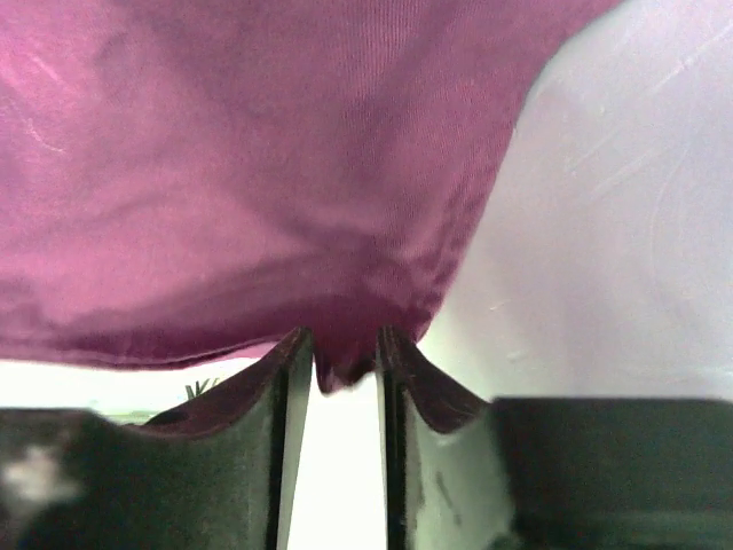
Q: The spot at x=486, y=313 is how far from the camera (mm)? Leave out the unit.
A: 141
Q: The spot at x=77, y=171 is how far from the camera (mm)? Leave out the unit.
A: 120
Q: The spot at x=77, y=142 is how far from the camera (mm)? Leave out the unit.
A: 114
Q: The spot at x=399, y=221 is how far from the camera (mm)? Leave out the unit.
A: 134
Q: The spot at x=84, y=165 is how far from the camera (mm)? Leave out the unit.
A: 119
Q: The spot at x=531, y=257 is how far from the camera (mm)? Leave out the unit.
A: 127
